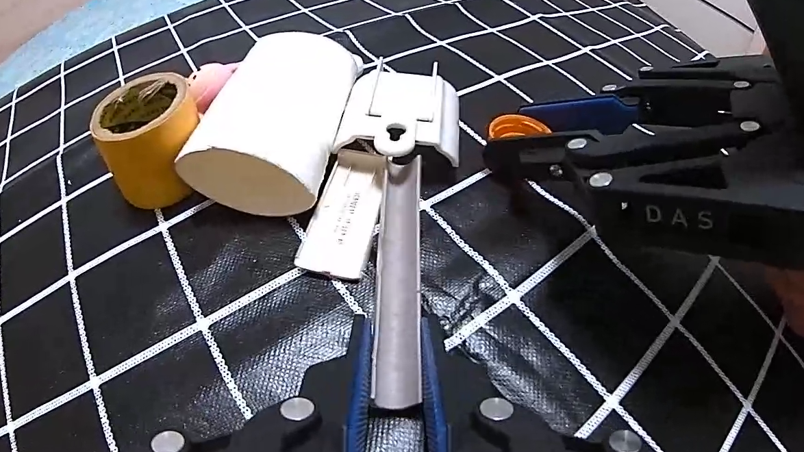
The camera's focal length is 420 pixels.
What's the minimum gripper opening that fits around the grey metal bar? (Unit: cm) 1.5 cm
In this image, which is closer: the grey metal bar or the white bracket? the grey metal bar
